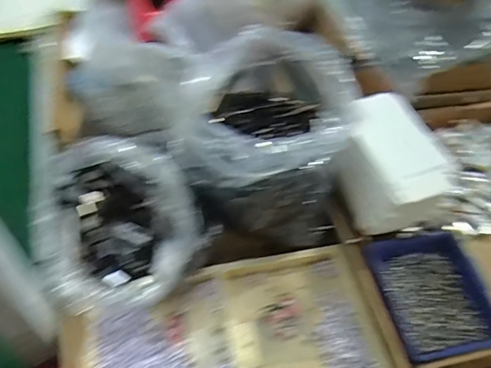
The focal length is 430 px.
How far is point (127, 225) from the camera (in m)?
0.454
